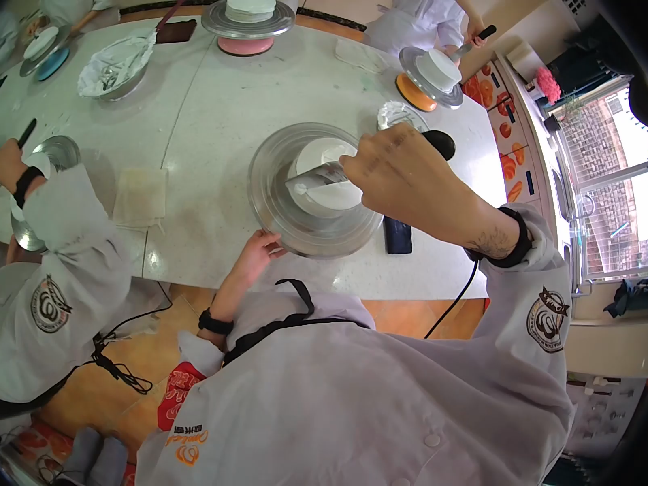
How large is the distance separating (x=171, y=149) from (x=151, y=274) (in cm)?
32.8

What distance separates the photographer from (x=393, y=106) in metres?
0.69

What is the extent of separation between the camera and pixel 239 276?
398mm

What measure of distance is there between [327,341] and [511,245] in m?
0.23

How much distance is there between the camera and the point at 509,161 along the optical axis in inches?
68.82

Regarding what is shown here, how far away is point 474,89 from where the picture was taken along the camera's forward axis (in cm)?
205.1

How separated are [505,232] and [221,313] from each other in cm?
40.4

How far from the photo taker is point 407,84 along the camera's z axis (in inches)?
31.92

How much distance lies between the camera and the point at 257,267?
44.3 centimetres

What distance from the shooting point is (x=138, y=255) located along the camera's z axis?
0.47 meters

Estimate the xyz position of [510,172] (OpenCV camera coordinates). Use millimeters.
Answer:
(1730, -622, 1739)

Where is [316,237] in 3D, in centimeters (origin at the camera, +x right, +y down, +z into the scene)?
(-1.4, -1.0, 50.4)

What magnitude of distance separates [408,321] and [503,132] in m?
2.00

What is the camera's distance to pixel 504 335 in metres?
0.17

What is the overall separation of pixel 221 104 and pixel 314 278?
0.56 metres

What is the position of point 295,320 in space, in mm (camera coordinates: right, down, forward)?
(-46, 130, 401)

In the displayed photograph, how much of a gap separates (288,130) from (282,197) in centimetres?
15.1

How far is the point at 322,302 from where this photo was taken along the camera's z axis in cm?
44.7
